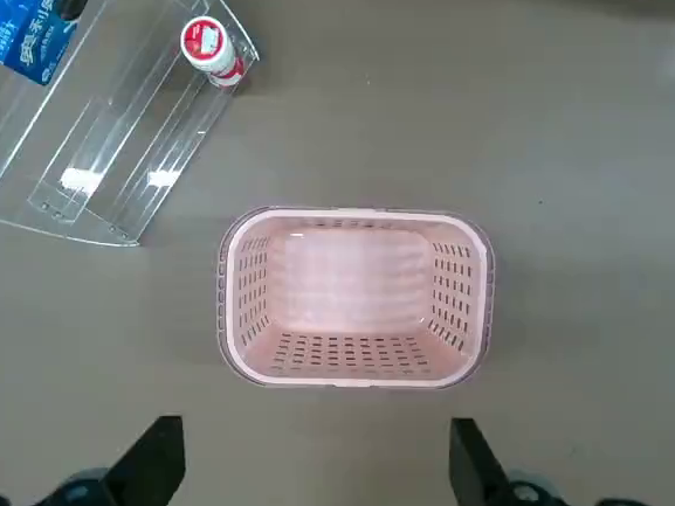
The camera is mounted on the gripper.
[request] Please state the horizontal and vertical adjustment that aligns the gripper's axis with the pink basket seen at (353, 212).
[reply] Right by 1.3 cm; up by 7.8 cm.
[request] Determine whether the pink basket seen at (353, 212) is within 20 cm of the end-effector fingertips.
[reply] No.
